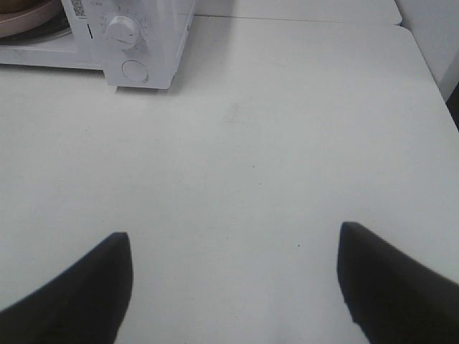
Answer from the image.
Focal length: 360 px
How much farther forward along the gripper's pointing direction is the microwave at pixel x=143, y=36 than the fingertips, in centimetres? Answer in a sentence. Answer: The gripper's remaining advance to be level with the microwave at pixel x=143, y=36 is 38.6 centimetres.
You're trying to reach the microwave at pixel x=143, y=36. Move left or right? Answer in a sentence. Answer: In this image, the microwave at pixel x=143, y=36 sits on the gripper's left.
